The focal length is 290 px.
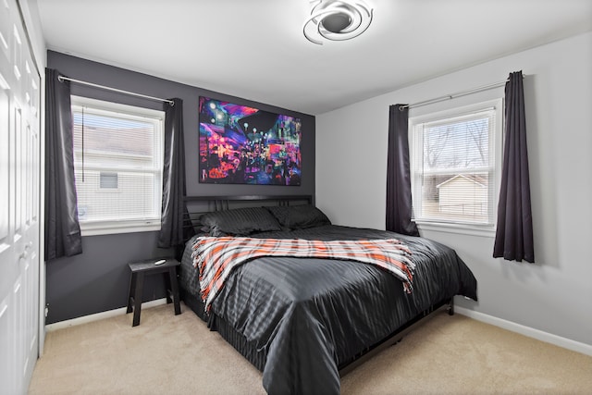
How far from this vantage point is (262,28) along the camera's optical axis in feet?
6.89

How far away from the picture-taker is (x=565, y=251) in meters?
2.26

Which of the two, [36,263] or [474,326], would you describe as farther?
[474,326]

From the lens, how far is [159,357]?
2.04 metres

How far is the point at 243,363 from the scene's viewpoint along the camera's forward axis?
1.98 metres

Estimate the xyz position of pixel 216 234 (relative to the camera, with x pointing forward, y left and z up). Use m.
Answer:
(2.92, 0.81, -0.38)

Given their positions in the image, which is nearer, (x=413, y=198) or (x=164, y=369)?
(x=164, y=369)

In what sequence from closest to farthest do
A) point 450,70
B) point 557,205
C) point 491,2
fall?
point 491,2 < point 557,205 < point 450,70

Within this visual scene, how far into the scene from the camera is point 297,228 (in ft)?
11.7

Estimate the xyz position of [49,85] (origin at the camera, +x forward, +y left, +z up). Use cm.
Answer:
(233, 200, 91)

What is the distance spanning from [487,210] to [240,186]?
2.69m

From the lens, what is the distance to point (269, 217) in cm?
344

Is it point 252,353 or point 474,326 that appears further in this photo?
point 474,326

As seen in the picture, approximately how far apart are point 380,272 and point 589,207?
1695 mm

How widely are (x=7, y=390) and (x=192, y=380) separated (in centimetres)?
90

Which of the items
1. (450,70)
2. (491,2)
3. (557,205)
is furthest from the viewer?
(450,70)

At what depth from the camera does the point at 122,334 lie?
7.79ft

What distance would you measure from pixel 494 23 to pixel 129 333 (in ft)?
12.1

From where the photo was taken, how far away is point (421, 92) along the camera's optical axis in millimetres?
3141

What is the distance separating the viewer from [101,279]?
8.81 ft

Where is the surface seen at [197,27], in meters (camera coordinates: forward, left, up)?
(2.09, 0.72, 1.24)

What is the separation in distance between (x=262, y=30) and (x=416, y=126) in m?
1.98

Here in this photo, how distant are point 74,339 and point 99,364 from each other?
533mm
